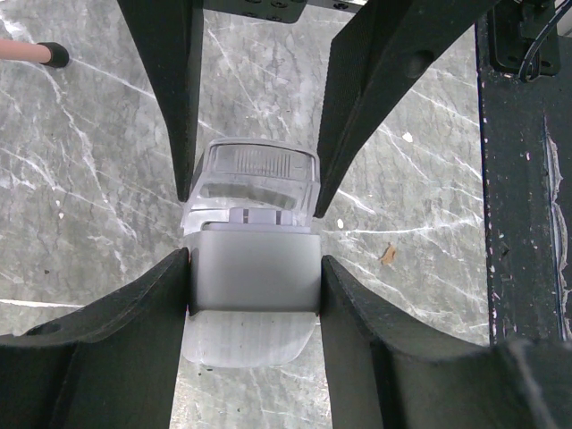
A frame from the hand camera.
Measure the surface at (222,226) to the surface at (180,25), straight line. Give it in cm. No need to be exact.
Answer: Best guess: 6 cm.
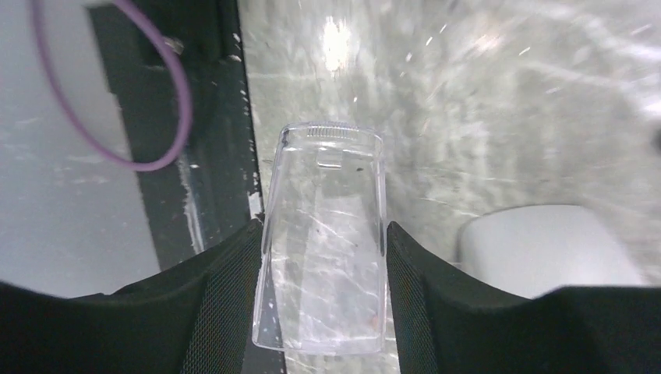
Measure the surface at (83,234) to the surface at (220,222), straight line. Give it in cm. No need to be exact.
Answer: Best guess: 16 cm.
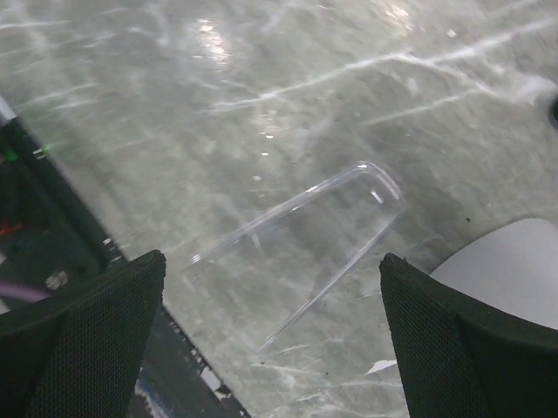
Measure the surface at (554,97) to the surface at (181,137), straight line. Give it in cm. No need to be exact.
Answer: Best guess: 20 cm.
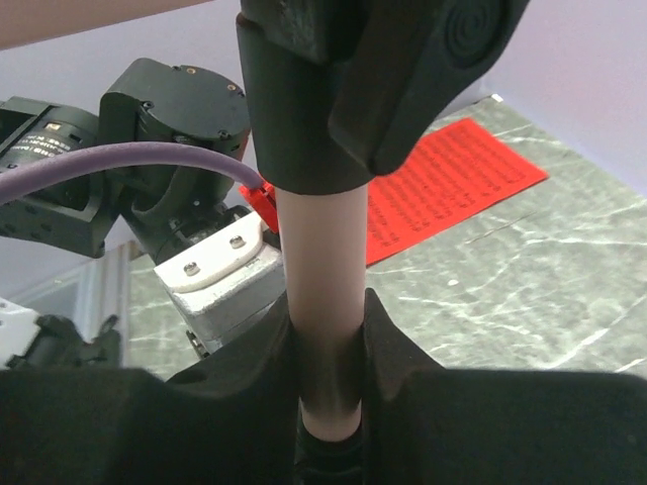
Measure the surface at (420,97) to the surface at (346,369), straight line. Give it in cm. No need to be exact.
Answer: Best guess: 7 cm.
